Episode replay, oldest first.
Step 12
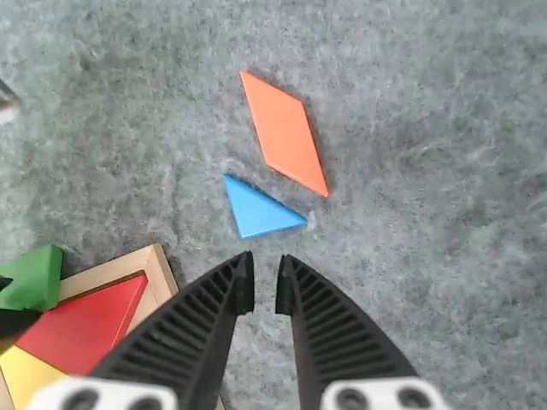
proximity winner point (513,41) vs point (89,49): point (513,41)
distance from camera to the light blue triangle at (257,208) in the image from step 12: 19.0 cm
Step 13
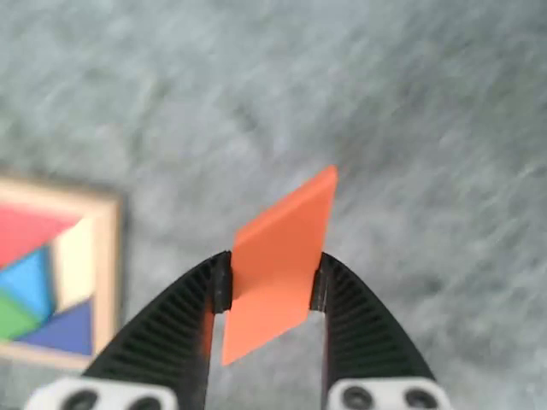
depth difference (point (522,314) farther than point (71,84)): 5.1 cm
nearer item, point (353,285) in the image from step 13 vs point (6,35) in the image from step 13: point (353,285) in the image from step 13
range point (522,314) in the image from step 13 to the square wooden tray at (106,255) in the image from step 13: 20.8 cm
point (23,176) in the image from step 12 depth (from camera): 21.7 cm
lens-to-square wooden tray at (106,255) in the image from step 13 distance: 17.9 cm
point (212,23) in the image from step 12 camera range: 20.0 cm
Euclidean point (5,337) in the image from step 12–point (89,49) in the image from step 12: 15.0 cm
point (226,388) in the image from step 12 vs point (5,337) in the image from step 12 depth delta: 3.1 cm
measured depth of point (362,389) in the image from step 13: 7.3 cm
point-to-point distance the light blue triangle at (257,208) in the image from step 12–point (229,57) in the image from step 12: 8.0 cm
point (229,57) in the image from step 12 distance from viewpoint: 19.9 cm
